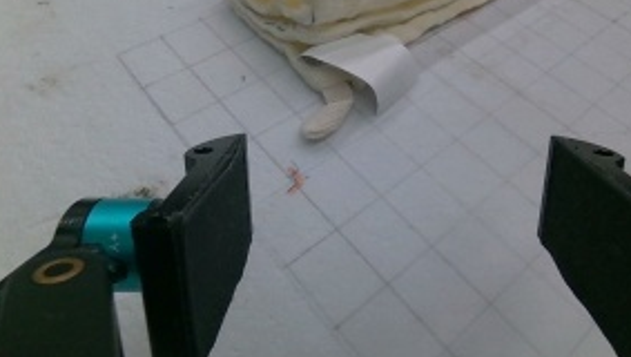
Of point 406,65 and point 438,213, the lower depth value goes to point 438,213.
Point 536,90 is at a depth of 19.4 cm.
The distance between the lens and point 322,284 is 14.7 cm.
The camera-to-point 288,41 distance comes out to 19.5 cm.
